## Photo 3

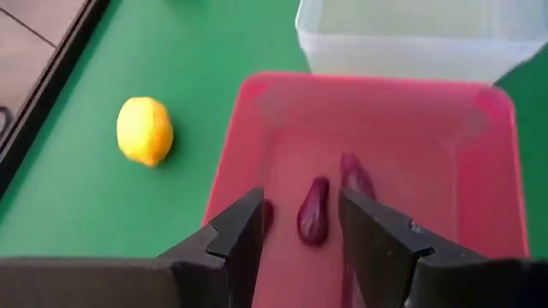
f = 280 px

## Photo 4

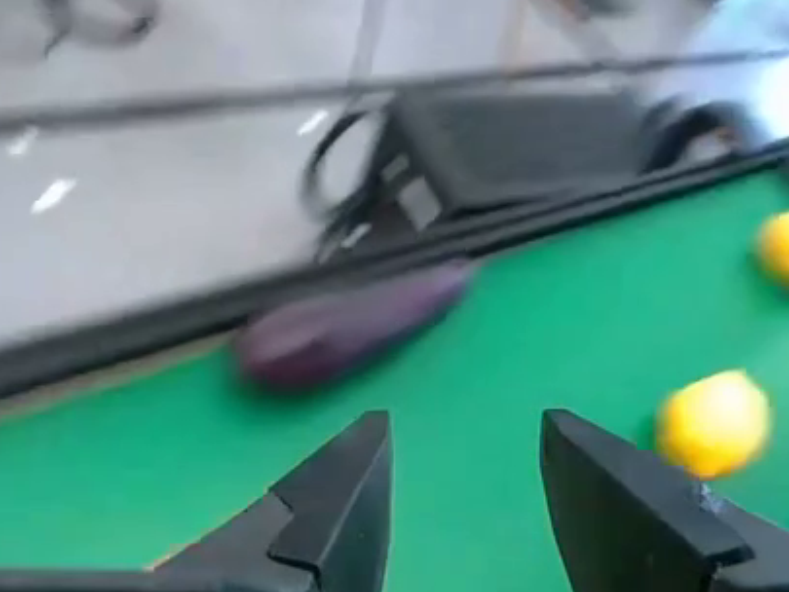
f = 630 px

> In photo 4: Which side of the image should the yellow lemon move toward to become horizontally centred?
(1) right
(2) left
(2) left
